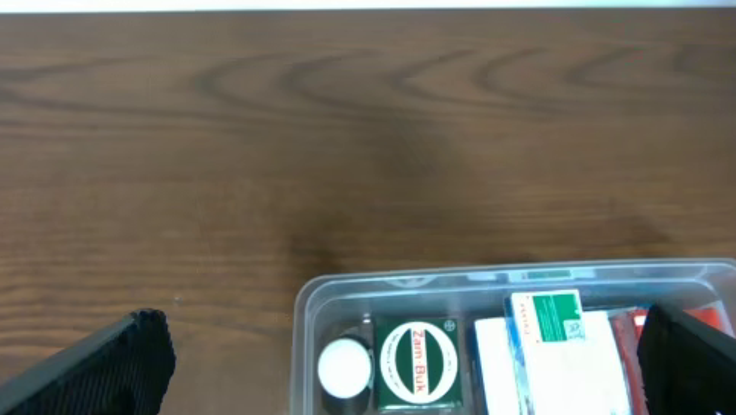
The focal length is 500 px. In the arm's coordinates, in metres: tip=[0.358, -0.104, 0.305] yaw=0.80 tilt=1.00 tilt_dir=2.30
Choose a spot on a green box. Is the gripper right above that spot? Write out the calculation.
Green box: pixel (418, 348)
Going straight down, the gripper lands at: (346, 413)
Error right in the image ≈ 0.053 m
Error up in the image ≈ 0.047 m
Image right, in the arm's axes = (cos(yaw), sin(yaw)) = (cos(0.80), sin(0.80)) = (0.697, 0.717)
Image up, in the arm's axes = (-sin(yaw), cos(yaw)) = (-0.717, 0.697)
Move = error right · image right + error up · image up = 0.053 · (0.697, 0.717) + 0.047 · (-0.717, 0.697) = (0.003, 0.071) m
New position = tip + move = (0.358, -0.104) + (0.003, 0.071) = (0.361, -0.033) m
Distance to move = √(0.003² + 0.071²) = 0.071 m
Lined up (within 0.02 m)? 0.071 ≥ 0.02, so no
